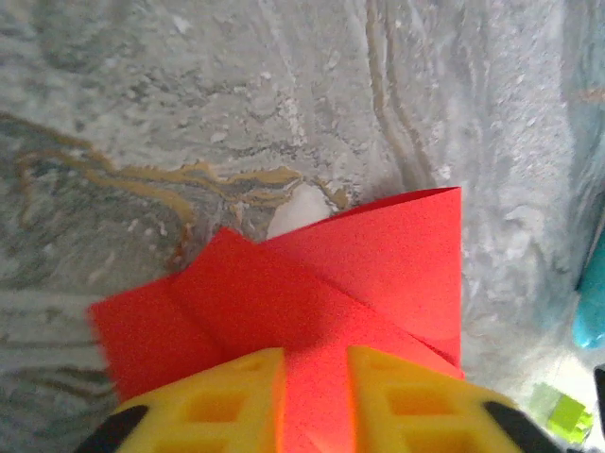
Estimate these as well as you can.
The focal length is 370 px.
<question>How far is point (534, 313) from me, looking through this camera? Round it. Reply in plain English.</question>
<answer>Roughly 9 inches.</answer>
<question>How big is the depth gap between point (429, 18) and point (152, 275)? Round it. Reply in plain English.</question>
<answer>Point (429, 18) sits 1 inch further back.</answer>
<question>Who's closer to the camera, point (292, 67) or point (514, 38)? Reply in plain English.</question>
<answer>That's point (292, 67).</answer>
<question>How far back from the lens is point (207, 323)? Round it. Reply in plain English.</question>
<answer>That's 3 inches.</answer>
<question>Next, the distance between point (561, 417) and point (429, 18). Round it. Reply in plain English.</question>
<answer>The distance is about 16 inches.</answer>
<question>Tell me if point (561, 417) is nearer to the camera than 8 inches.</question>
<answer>No</answer>
